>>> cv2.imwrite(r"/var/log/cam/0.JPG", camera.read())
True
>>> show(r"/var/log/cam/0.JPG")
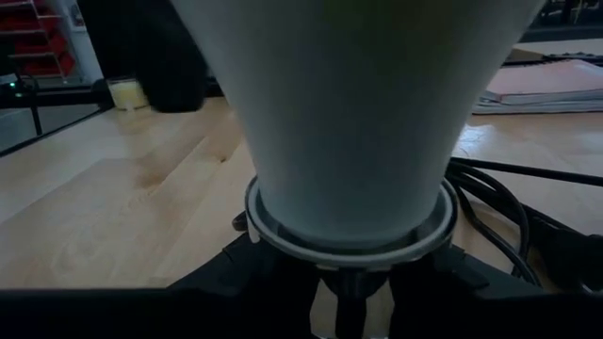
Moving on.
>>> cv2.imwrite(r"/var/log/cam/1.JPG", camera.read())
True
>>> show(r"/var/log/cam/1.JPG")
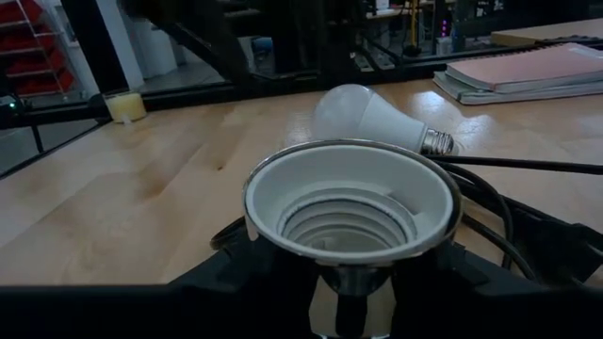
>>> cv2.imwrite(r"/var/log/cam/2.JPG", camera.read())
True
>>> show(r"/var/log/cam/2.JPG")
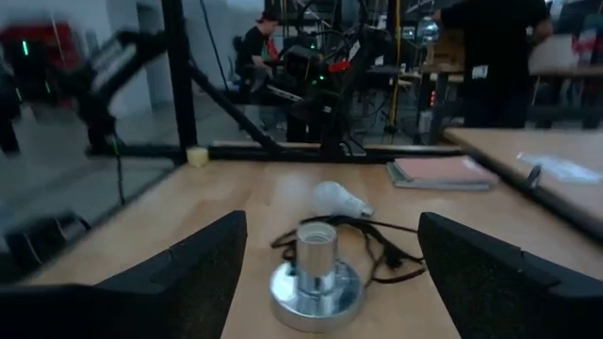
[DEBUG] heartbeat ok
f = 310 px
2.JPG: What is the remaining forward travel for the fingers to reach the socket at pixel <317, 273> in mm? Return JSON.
{"estimate_mm": 154}
